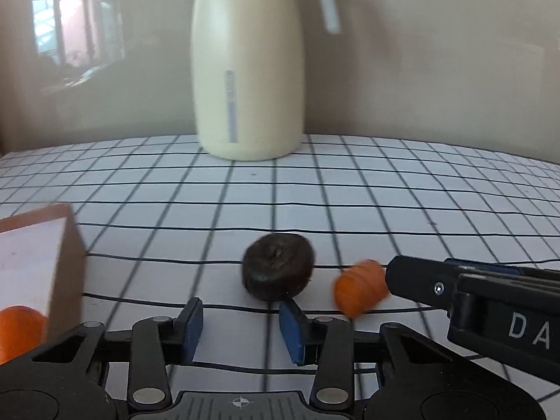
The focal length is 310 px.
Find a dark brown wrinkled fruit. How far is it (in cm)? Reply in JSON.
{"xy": [277, 266], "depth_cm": 16.2}
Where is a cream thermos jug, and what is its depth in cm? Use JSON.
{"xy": [246, 42], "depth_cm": 27.7}
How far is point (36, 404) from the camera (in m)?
0.049
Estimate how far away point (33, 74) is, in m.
0.432
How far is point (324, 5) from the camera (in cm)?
26.0
